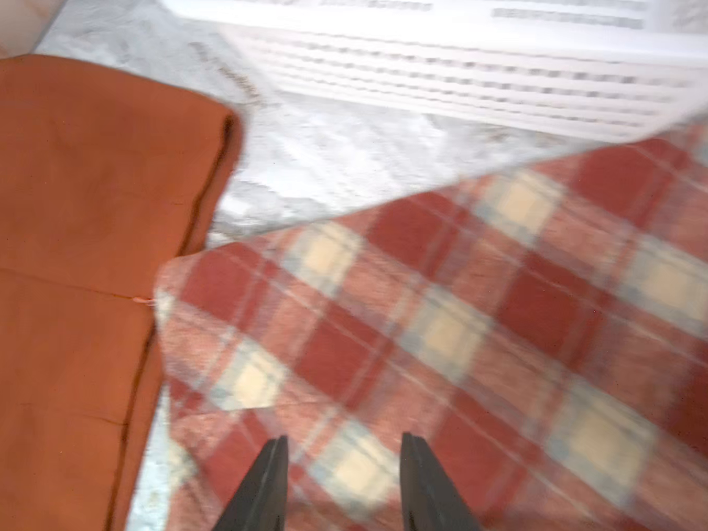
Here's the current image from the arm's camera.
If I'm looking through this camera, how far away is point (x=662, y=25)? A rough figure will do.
25 cm
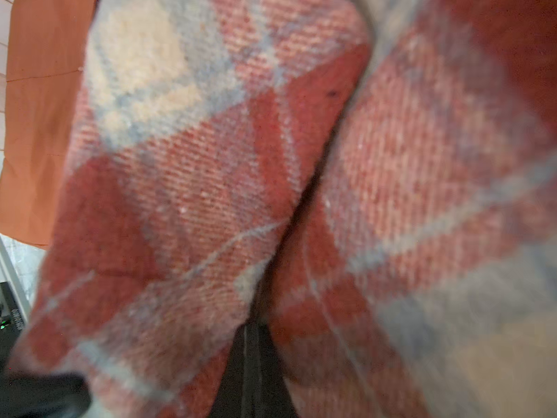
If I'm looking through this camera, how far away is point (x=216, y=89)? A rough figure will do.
6 cm
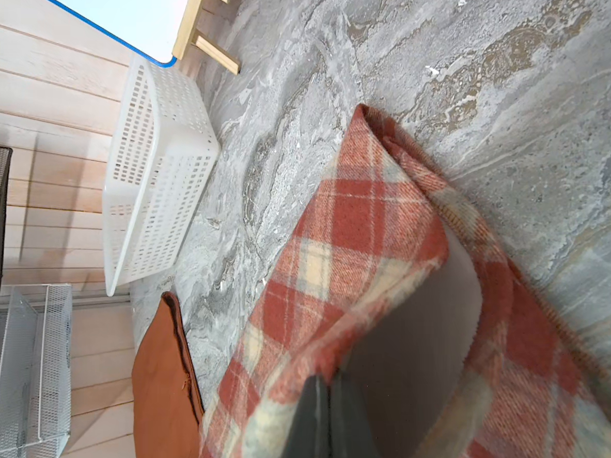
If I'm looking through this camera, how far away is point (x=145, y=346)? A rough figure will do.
82 cm
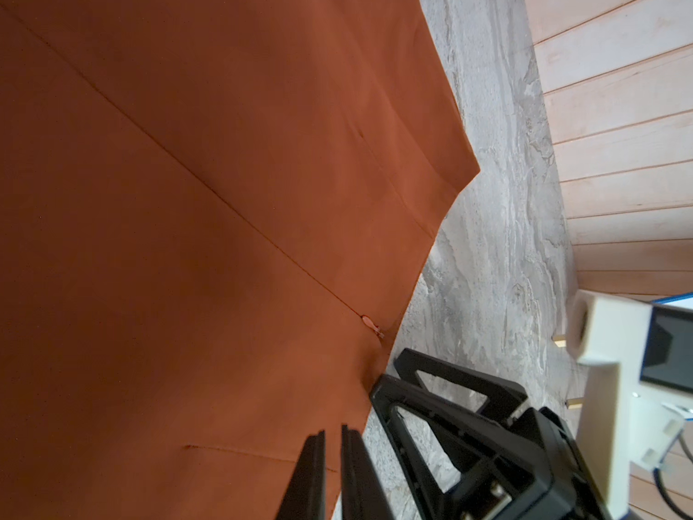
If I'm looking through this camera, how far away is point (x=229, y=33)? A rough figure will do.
12 cm
